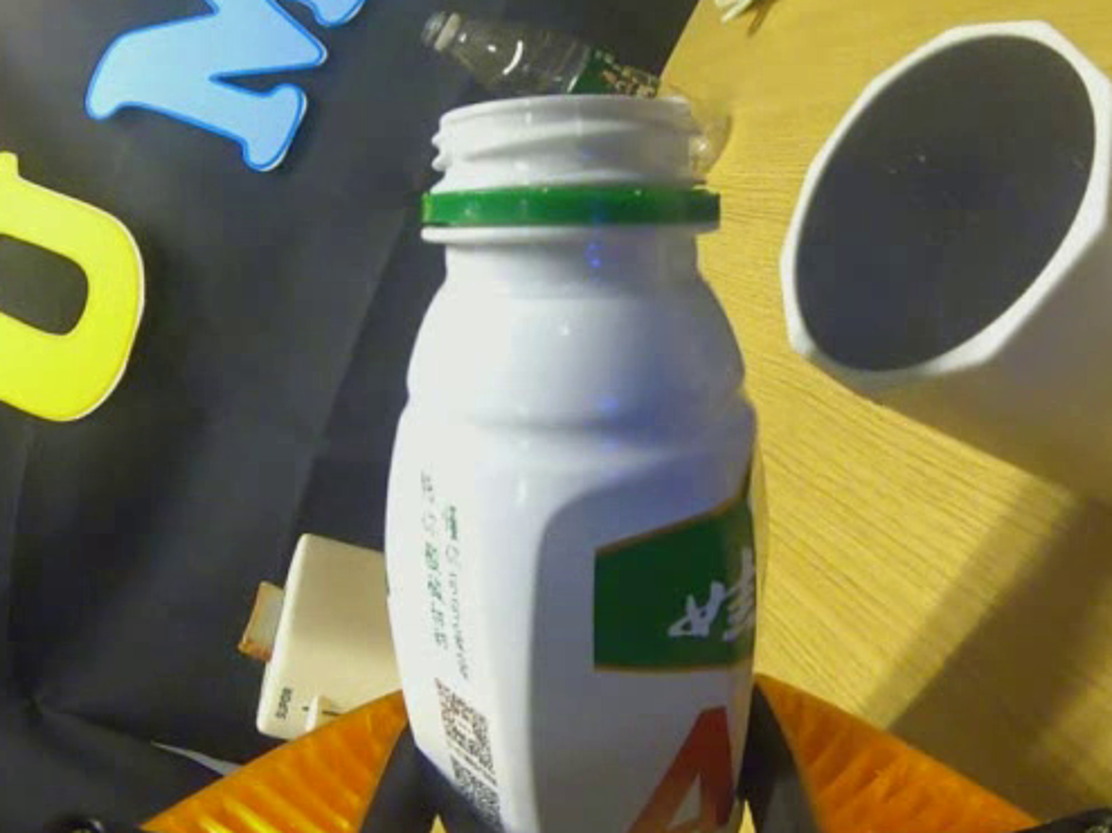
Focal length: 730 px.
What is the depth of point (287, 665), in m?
0.427
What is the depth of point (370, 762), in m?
0.102
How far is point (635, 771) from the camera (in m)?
0.091
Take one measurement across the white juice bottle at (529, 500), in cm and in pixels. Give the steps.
Actual size ~ 4.8 cm
Edge pixels: (386, 500), (750, 500)
Size in the image = 750 - 386 = 364 px
